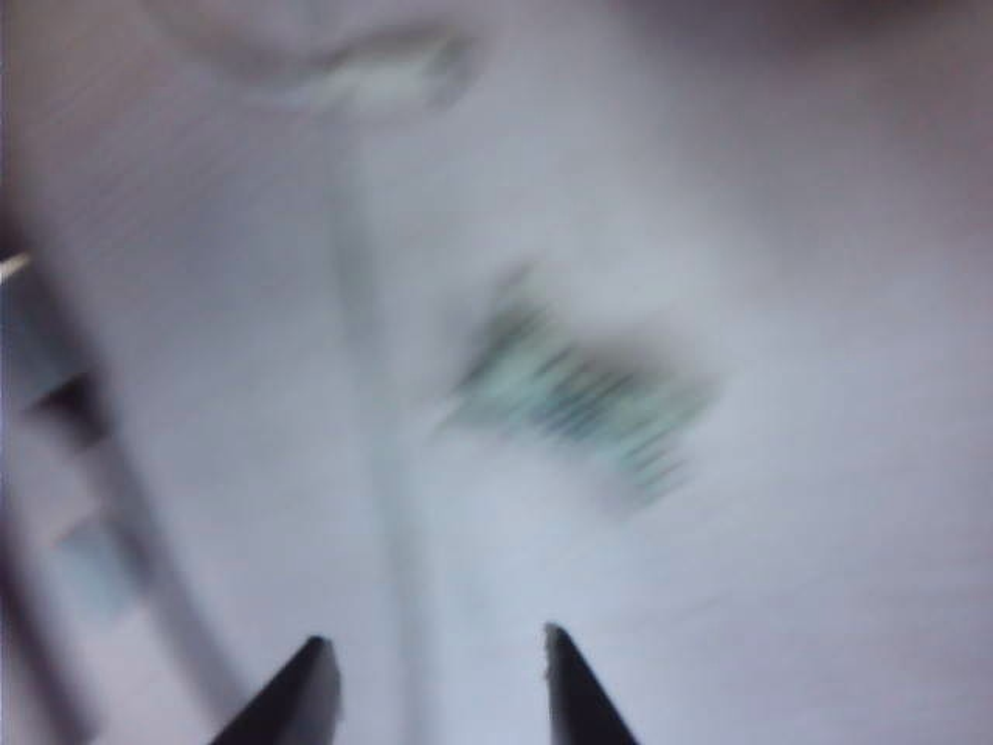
Would the tool's pointing direction hit within 2 inches of the tiny striped doll at x=577, y=404?
yes
please estimate depth for the tiny striped doll at x=577, y=404
Its depth is about 6.9 inches.
